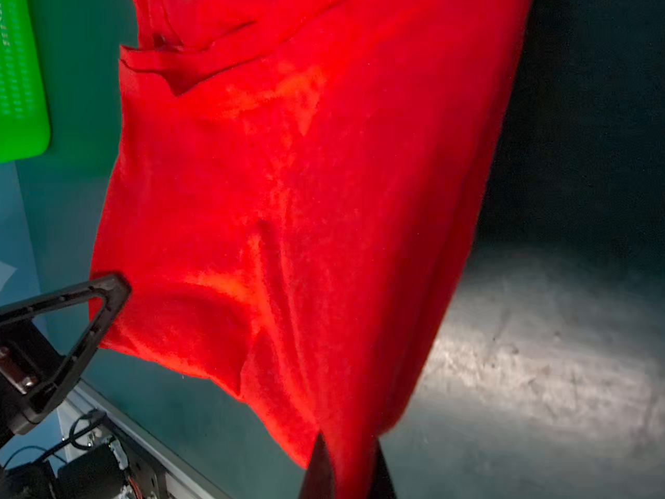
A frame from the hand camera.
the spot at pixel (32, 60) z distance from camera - 39.9 centimeters
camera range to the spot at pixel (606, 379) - 13.0 centimeters
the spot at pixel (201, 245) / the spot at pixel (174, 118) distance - 7.8 centimeters
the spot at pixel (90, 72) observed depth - 33.8 centimeters
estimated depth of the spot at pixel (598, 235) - 12.6 centimeters
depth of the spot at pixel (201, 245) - 21.5 centimeters
